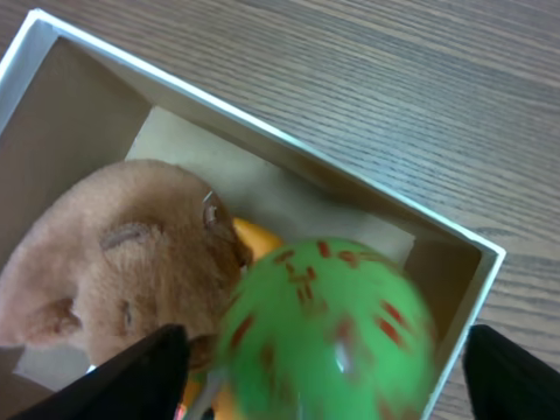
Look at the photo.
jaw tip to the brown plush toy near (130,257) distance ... 8.0 centimetres
